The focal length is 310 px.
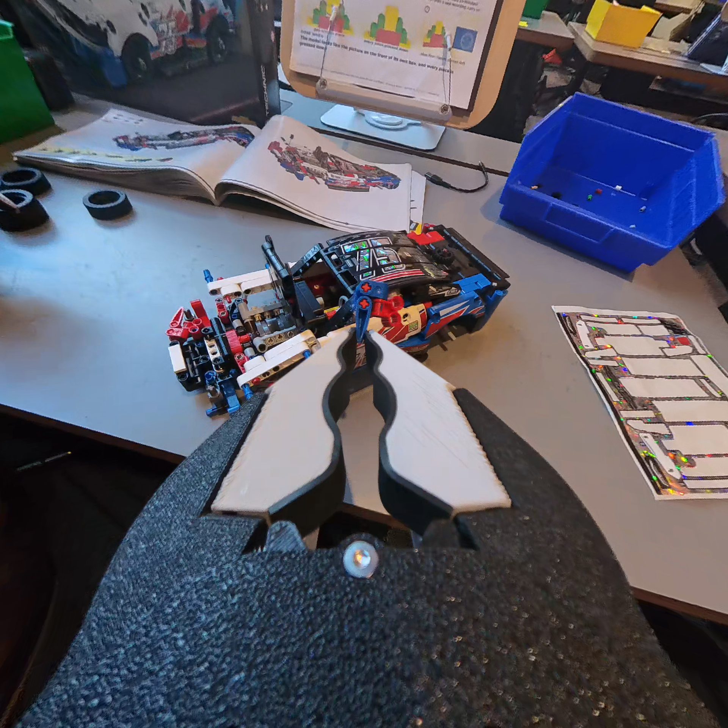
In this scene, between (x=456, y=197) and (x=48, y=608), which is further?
(x=456, y=197)

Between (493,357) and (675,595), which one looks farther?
(493,357)

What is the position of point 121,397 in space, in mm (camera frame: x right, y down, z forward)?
(-183, 25, 231)

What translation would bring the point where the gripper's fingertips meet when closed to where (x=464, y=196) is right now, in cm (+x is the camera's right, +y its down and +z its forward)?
(15.6, -24.5, 32.1)

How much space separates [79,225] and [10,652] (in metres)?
0.373

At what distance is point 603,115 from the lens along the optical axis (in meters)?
0.502

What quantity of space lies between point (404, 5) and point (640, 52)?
1.581m

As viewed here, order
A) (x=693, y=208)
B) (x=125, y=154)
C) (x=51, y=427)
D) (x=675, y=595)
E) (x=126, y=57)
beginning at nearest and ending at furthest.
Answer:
(x=675, y=595) < (x=51, y=427) < (x=693, y=208) < (x=125, y=154) < (x=126, y=57)

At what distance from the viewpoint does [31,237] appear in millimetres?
317

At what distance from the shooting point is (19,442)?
0.279 meters

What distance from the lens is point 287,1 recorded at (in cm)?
44.4

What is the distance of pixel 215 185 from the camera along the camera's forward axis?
364mm

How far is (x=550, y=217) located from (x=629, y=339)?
18.3 cm

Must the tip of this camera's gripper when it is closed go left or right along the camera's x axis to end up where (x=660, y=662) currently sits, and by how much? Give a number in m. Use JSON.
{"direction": "right", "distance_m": 0.043}

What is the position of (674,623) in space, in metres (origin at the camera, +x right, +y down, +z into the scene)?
(0.424, 0.354, 0.417)

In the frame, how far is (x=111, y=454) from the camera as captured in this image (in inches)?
11.54

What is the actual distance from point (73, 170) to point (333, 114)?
448 mm

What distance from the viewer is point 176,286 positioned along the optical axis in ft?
0.988

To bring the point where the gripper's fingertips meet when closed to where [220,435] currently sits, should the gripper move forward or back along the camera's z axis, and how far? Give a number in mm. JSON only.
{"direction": "back", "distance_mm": 73}

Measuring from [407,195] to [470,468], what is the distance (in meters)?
0.470

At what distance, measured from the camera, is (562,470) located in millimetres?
236

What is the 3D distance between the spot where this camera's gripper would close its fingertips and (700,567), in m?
0.279

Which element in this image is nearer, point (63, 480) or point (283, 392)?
point (283, 392)

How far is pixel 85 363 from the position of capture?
243 mm

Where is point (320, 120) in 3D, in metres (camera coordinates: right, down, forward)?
(-0.083, -0.465, 0.582)

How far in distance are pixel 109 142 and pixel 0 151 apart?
12.9 cm

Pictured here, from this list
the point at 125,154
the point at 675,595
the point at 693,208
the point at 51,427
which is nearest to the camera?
the point at 675,595
